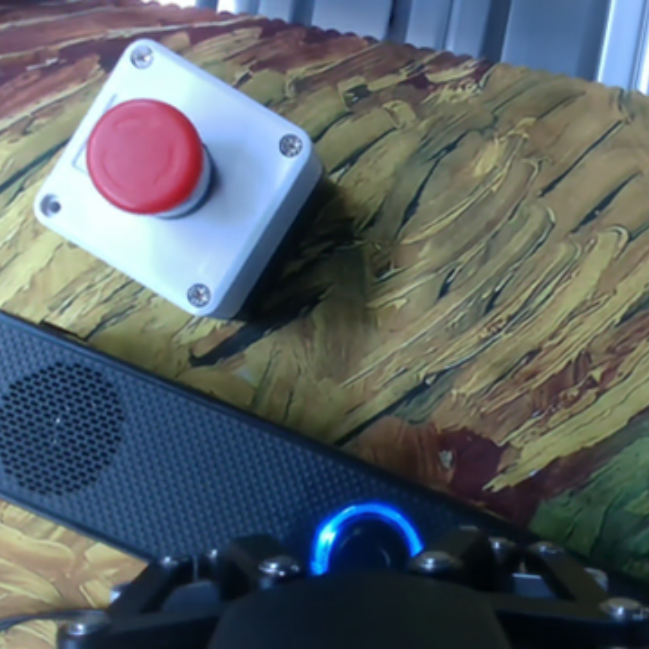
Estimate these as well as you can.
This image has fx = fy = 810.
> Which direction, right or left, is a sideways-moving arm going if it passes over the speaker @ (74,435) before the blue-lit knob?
right
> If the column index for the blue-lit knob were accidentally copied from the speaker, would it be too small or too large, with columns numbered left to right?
too small
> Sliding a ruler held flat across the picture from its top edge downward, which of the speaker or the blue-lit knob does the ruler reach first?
the speaker
